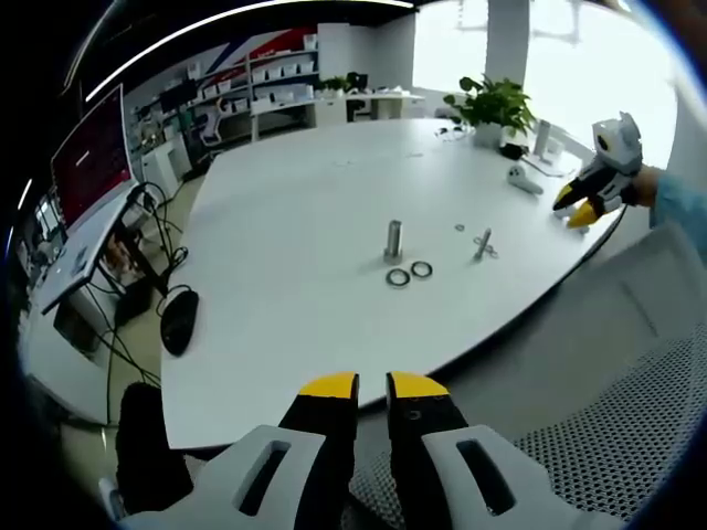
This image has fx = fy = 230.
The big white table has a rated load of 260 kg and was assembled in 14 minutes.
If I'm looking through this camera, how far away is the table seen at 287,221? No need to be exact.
45 cm
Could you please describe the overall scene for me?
A large white table in a bright indoor workspace holds a few small metal parts and rings, with a leafy plant near the windows. Shelves line the back wall, and a screen and tangled cables are on the left. A gripper with yellow-tipped fingers is in the foreground, and a similar device is held by someone on the right.
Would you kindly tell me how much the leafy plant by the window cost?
I can't tell its price from the photo.
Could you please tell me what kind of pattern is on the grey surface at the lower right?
A fine mesh-like pattern
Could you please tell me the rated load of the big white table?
260 kg
